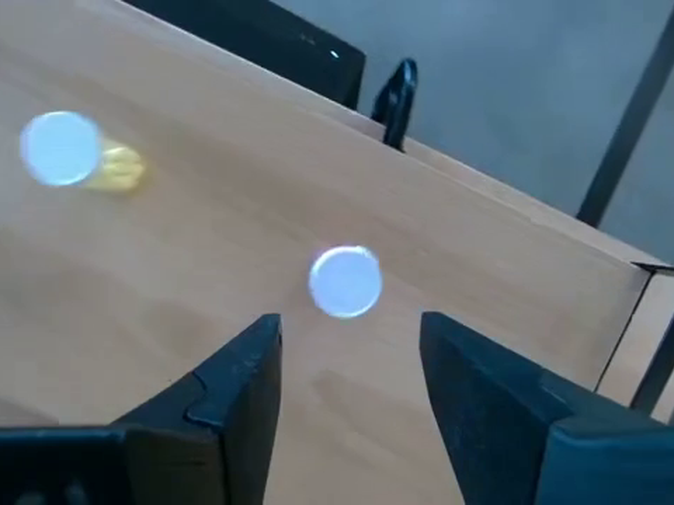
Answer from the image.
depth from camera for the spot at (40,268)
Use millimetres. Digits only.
219
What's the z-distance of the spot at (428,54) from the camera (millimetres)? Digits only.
1201
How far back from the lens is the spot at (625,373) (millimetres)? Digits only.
251
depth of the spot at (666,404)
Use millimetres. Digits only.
218
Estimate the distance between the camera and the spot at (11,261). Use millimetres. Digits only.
218
